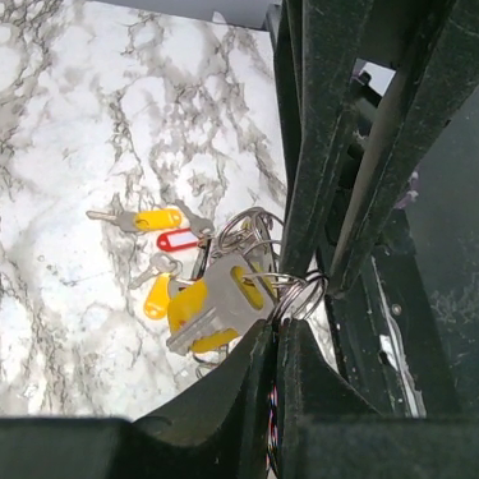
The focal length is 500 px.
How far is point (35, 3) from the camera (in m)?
0.59
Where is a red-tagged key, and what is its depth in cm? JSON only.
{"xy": [178, 239], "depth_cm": 50.9}
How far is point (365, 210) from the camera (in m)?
0.13
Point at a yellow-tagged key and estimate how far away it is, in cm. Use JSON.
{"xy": [161, 217], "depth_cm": 51.4}
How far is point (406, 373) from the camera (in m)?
0.53
